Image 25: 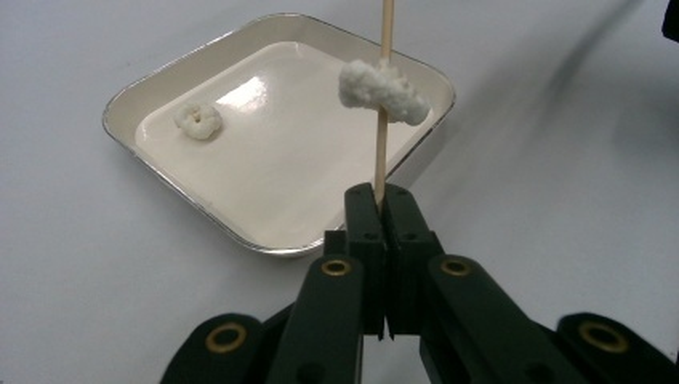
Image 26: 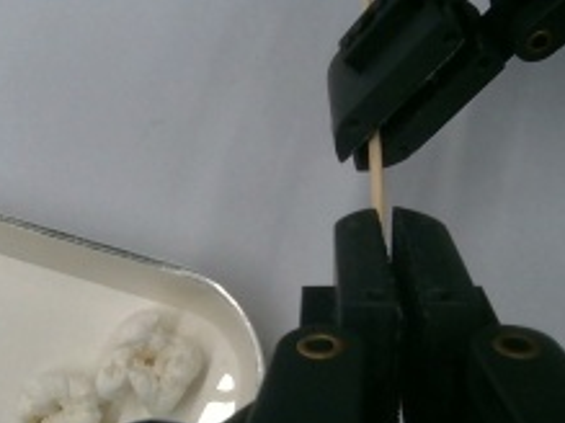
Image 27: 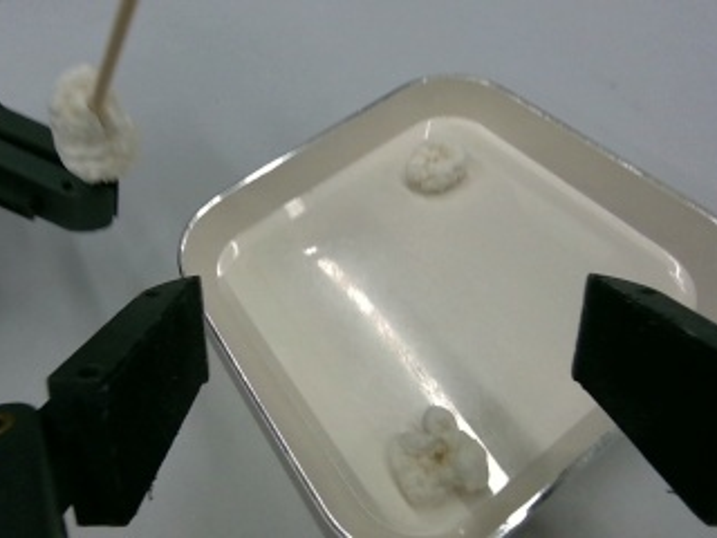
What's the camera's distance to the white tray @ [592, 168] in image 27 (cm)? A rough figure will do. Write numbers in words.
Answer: eighteen centimetres
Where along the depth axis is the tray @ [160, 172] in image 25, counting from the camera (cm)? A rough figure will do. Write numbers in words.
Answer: sixteen centimetres
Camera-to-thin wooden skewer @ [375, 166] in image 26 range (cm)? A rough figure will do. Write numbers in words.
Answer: thirteen centimetres
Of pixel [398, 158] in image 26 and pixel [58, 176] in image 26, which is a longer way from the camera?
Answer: pixel [58, 176] in image 26
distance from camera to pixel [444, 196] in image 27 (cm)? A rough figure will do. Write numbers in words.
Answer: twenty centimetres
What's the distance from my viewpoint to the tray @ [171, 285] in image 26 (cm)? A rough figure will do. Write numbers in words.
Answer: fifteen centimetres
